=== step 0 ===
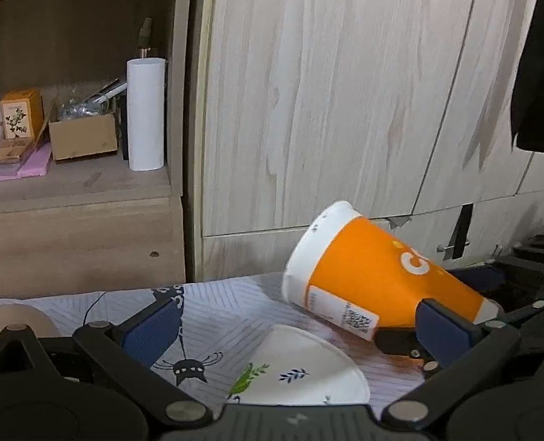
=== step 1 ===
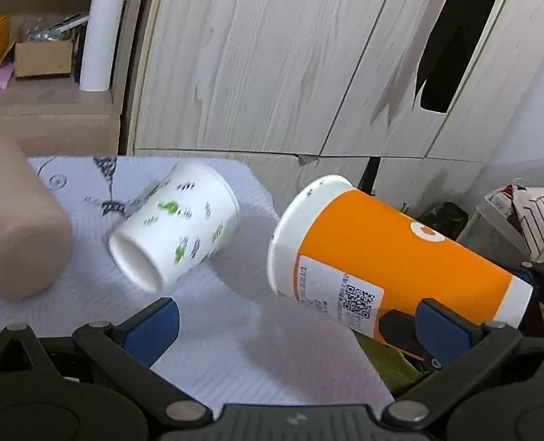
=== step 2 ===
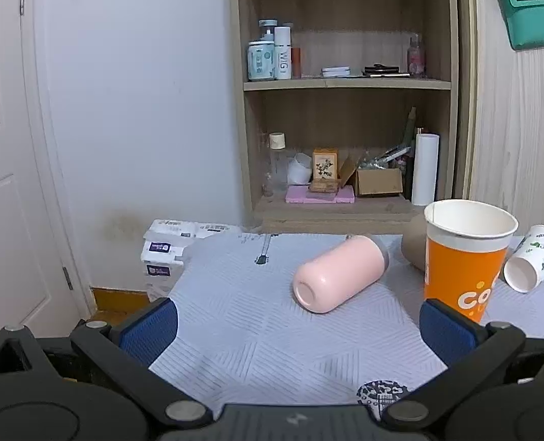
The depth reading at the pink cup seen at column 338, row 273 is 40.7 centimetres.
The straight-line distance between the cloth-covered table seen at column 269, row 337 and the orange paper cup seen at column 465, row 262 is 21.0 centimetres.
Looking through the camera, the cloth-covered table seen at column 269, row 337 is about 38.7 centimetres away.
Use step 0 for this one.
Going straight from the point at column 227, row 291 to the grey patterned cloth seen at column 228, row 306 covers 1.6 centimetres.
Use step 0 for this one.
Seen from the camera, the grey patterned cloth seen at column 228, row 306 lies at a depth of 28.4 centimetres.
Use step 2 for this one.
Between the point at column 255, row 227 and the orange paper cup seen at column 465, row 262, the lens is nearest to the orange paper cup seen at column 465, row 262.
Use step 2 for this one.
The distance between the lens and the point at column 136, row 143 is 126.4 centimetres.
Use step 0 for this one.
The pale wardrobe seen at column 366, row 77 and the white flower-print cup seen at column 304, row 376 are 42.5 centimetres apart.
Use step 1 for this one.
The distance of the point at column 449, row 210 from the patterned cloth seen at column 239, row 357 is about 110.3 centimetres.
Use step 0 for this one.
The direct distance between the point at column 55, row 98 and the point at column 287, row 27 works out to 51.6 centimetres.
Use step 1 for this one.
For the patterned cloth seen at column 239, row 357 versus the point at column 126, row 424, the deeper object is the patterned cloth seen at column 239, row 357.
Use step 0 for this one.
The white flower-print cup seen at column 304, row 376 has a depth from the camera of 17.1 centimetres.
